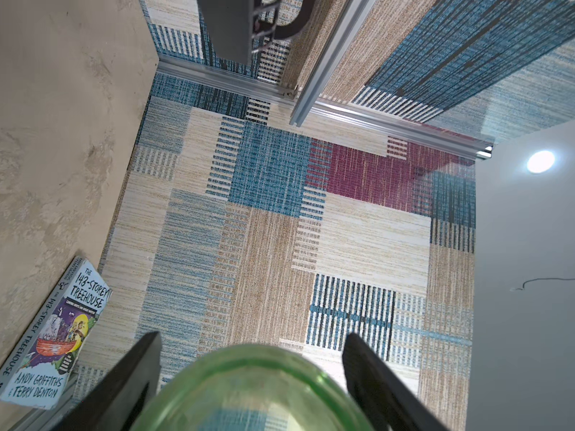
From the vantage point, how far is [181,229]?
0.56 meters

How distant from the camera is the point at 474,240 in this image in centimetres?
73.9

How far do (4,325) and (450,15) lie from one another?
76.8 cm

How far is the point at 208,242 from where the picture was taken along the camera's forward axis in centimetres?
57.2

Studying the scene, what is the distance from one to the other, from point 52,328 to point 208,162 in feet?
1.40

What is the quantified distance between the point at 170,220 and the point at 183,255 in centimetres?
8.7

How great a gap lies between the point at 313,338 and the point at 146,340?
587 millimetres

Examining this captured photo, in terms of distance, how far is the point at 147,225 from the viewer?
0.54 m

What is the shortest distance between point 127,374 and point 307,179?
608 millimetres

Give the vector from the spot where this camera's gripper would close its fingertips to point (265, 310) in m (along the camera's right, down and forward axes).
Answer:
(-0.044, 0.166, 0.489)

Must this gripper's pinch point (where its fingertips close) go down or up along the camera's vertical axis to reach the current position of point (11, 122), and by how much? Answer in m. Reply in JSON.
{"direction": "up", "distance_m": 0.143}

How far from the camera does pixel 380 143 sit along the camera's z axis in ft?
2.34

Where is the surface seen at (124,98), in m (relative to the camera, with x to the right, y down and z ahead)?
(-0.323, -0.217, 0.430)

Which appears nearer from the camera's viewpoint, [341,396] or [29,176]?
[341,396]

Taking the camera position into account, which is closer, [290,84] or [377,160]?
[290,84]

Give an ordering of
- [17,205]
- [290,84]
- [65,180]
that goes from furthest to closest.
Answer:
[290,84] → [65,180] → [17,205]

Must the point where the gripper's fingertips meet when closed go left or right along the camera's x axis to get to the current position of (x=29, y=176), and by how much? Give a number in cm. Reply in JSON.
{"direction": "left", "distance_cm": 30.5}

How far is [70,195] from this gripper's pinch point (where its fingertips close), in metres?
0.42

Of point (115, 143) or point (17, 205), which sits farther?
point (115, 143)

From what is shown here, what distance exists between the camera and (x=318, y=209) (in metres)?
0.65

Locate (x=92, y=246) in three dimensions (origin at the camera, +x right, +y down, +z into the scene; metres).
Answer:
(-0.387, 0.058, 0.430)

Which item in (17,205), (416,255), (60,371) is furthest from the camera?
(416,255)

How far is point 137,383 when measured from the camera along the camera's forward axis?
0.07 m

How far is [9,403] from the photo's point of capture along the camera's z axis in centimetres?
29.8

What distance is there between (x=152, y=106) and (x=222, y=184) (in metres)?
0.26

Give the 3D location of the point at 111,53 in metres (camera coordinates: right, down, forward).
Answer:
(-0.298, -0.258, 0.364)

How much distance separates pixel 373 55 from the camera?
0.51 metres
